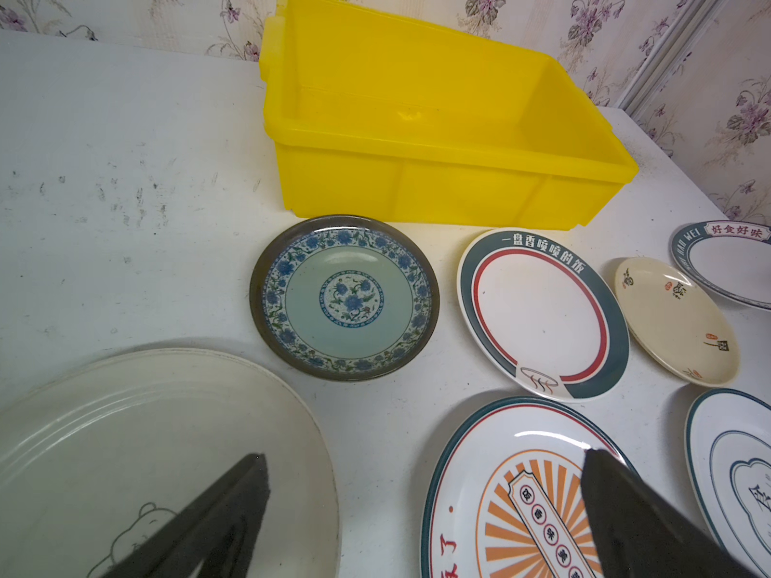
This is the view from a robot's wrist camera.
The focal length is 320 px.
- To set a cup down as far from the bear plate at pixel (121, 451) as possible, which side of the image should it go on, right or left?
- Right.
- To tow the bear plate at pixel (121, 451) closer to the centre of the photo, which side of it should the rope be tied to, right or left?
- Right.
